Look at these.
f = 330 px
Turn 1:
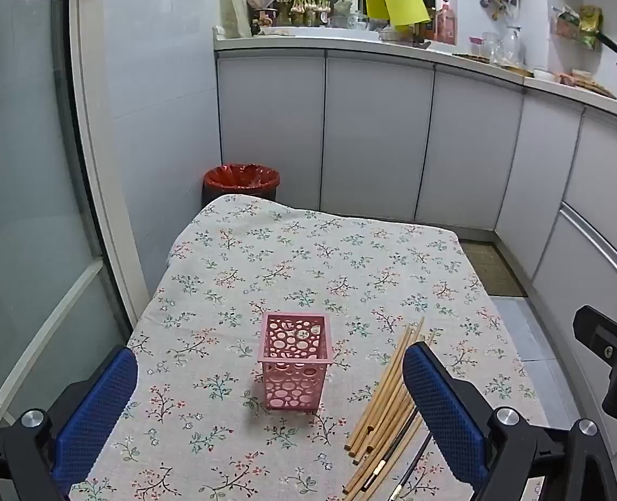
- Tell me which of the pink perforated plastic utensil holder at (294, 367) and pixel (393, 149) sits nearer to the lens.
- The pink perforated plastic utensil holder at (294, 367)
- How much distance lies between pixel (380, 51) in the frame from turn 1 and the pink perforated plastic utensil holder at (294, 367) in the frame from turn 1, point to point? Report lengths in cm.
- Roughly 110.0 cm
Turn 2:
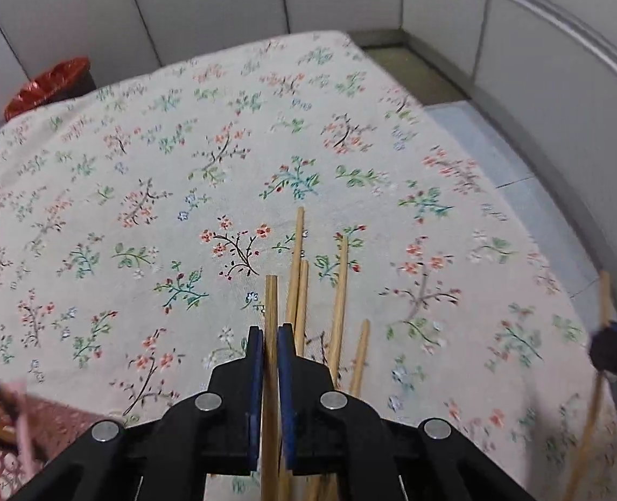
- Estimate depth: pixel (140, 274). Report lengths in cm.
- Roughly 23.9 cm
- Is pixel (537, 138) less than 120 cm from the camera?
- Yes
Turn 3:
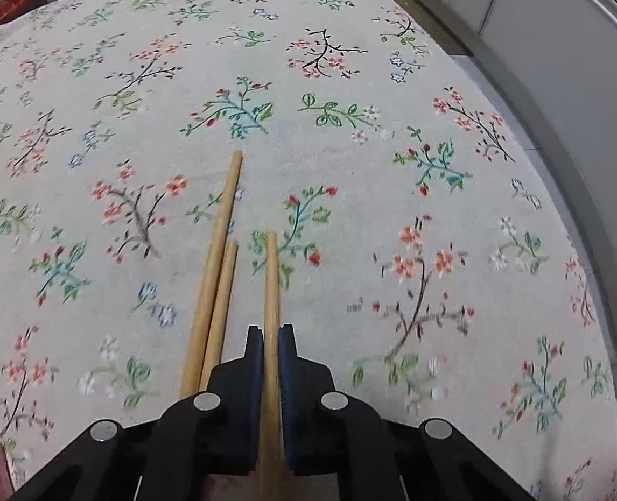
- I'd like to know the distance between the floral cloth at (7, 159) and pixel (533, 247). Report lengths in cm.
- Roughly 33.3 cm
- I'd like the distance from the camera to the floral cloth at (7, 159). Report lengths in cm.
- Roughly 15.2 cm
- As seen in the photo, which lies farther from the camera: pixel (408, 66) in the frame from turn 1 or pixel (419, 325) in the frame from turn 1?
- Pixel (408, 66) in the frame from turn 1
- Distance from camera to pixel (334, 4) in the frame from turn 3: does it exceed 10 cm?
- Yes
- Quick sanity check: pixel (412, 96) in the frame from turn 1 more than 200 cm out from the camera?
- No
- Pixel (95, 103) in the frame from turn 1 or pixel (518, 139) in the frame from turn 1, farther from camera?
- Pixel (518, 139) in the frame from turn 1
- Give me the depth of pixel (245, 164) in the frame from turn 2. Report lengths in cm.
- Roughly 28.9 cm
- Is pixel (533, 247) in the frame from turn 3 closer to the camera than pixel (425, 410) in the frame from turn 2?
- Yes
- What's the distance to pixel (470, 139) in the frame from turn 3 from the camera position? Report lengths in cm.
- Roughly 17.2 cm
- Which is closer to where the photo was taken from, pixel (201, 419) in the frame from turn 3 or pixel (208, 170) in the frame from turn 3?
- Pixel (201, 419) in the frame from turn 3
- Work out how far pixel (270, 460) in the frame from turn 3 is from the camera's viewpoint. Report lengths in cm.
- Roughly 11.1 cm
